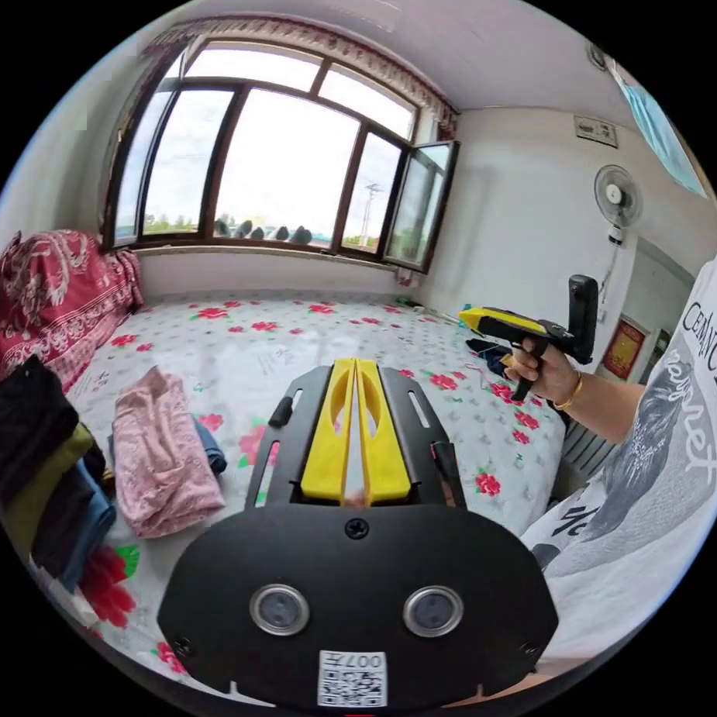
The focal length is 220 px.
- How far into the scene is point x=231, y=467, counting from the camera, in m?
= 0.4
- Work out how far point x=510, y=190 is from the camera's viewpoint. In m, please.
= 1.3
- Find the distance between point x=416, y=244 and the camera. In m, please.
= 2.1
